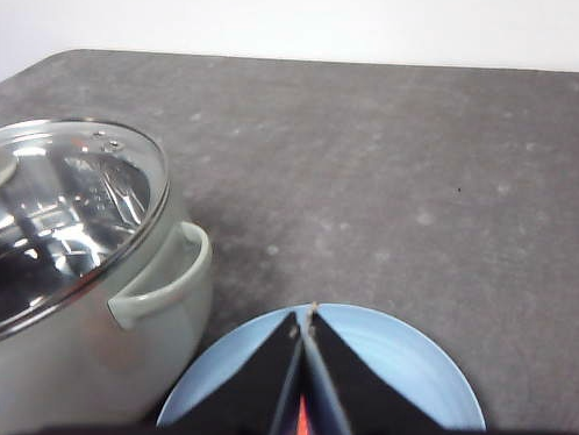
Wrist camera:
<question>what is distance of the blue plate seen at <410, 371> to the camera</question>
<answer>Approximately 0.353 metres.</answer>
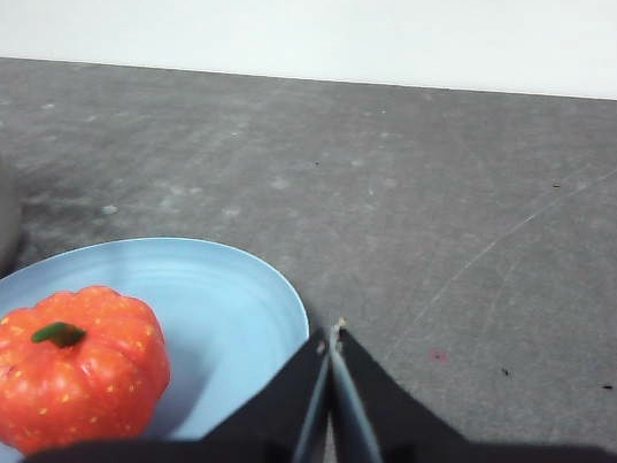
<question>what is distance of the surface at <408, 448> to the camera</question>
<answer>Approximately 0.060 metres.</answer>
